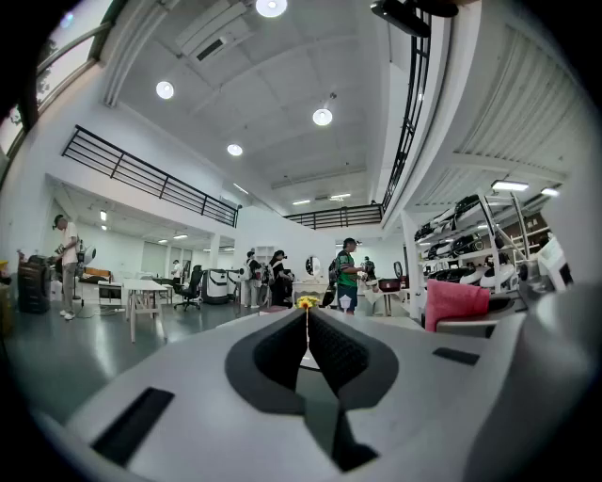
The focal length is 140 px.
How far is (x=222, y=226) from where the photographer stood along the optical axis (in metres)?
4.679

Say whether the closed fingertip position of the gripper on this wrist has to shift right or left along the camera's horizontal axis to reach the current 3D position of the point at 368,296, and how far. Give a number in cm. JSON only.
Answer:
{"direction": "right", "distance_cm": 106.4}

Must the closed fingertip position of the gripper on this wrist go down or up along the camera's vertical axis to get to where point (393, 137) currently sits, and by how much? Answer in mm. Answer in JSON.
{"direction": "up", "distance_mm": 3246}

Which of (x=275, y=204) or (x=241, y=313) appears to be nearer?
(x=241, y=313)

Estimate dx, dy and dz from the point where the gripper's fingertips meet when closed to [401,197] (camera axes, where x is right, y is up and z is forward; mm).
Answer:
(2325, 1080, 2852)

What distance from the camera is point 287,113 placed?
139.60 inches

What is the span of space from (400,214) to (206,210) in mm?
5934

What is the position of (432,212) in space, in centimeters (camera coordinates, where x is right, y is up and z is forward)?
(333.9, 71.8, 293.2)

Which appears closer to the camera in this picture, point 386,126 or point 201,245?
point 386,126

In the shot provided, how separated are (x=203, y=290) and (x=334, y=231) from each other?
524.0cm

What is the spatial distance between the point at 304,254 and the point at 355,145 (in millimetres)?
4563

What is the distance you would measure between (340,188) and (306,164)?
2.265 metres

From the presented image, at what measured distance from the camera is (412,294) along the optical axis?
2.473m

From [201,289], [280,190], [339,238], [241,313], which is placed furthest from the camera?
[280,190]

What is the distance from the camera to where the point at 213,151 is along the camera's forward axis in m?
4.316

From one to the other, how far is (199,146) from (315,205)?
5.811 meters

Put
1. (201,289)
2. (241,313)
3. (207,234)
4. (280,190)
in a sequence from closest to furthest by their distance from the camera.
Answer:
(241,313)
(201,289)
(207,234)
(280,190)

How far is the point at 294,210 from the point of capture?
7.594 metres

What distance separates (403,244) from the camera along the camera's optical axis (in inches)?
200.71

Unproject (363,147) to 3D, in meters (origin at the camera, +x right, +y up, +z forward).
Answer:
(2.320, 3.632, 4.758)

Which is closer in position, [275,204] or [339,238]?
[339,238]

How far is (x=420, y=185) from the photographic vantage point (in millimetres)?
2046

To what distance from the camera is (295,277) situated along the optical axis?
4257 mm

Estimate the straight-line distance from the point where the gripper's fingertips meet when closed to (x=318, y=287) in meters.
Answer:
4.009

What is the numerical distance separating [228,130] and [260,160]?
1.892 meters

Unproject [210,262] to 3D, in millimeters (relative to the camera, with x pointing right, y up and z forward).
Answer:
(-3229, -772, 4320)

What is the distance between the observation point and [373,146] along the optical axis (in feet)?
14.356
